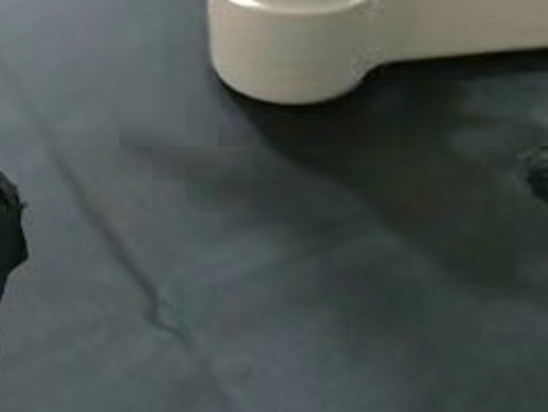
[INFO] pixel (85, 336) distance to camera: 18.9 cm
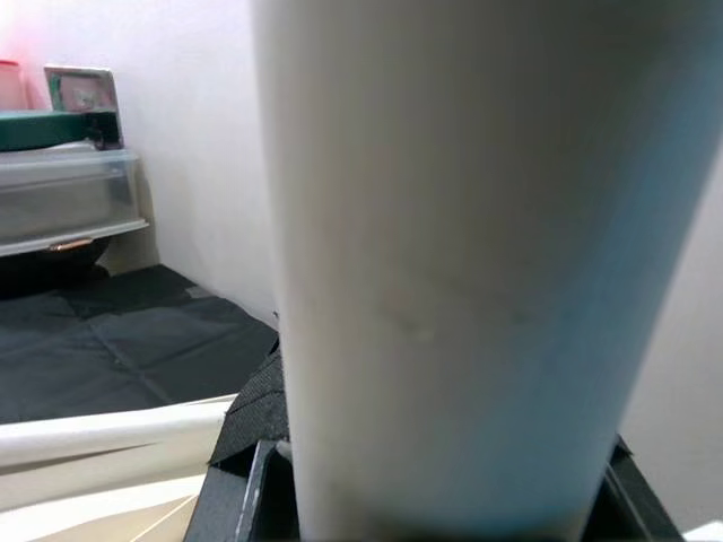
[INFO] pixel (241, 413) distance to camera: 7.4 cm
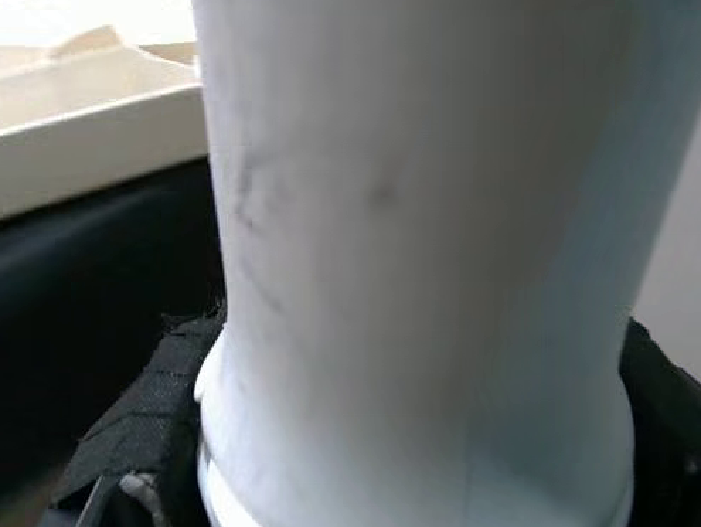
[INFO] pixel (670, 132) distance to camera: 5.0 cm
